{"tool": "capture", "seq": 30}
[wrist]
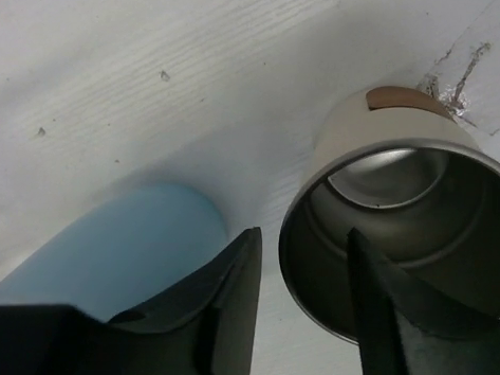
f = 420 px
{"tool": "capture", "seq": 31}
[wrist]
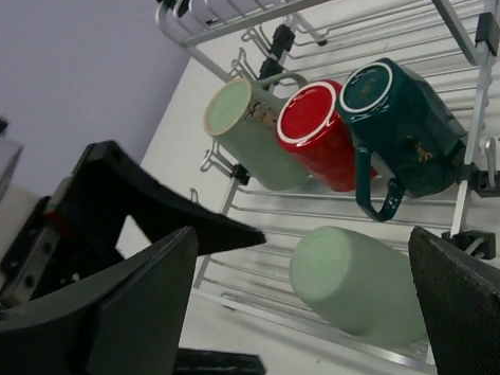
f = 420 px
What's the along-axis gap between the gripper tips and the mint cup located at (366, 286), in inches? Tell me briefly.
1.1 inches from the fingertips.
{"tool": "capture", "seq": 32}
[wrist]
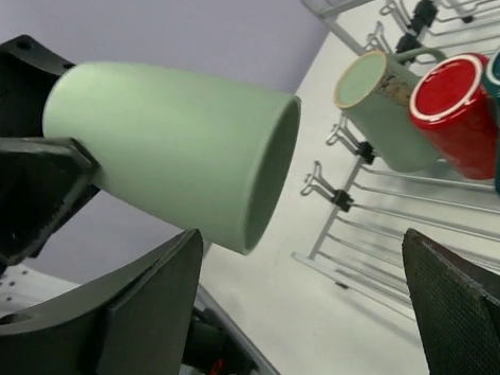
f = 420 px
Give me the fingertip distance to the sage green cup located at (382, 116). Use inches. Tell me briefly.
11.3 inches.
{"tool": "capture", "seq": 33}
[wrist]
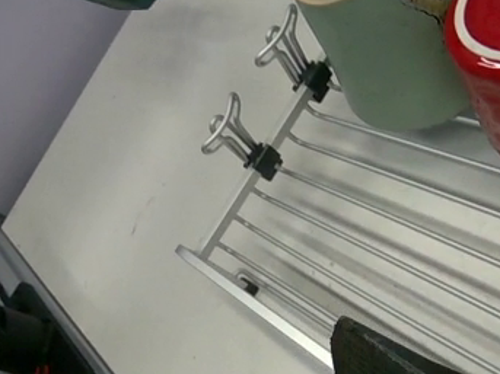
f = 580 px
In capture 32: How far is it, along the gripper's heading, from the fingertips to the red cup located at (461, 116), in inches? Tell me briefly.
6.3 inches in the pointing direction.
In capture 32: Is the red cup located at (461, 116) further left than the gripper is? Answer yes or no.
No.
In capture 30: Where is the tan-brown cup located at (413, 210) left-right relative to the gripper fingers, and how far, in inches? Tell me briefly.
Around 1.9 inches right.
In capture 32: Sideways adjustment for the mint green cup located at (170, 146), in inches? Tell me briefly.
Just about 2.0 inches left.
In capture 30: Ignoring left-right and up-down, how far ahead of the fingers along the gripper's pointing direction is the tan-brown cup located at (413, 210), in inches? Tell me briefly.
0.8 inches along the approach axis.
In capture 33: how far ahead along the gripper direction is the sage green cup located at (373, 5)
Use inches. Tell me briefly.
Close to 7.5 inches.
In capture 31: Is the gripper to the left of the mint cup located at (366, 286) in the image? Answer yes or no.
Yes.
